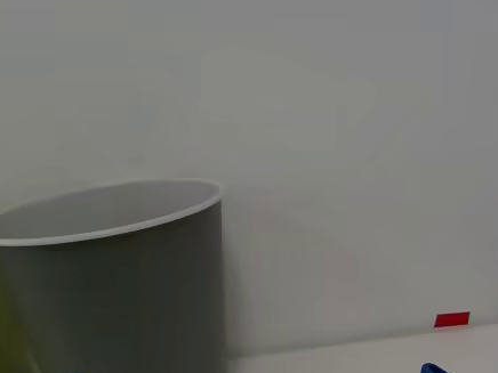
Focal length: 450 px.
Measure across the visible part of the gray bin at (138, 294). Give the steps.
Actual size ≈ 16.0 cm
Edges: (26, 332), (222, 325)
Size in pixels = √((222 − 26)² + (332 − 325)²) = 196 px
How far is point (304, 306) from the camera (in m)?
0.550
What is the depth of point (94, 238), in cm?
29.3
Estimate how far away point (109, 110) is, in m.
0.451
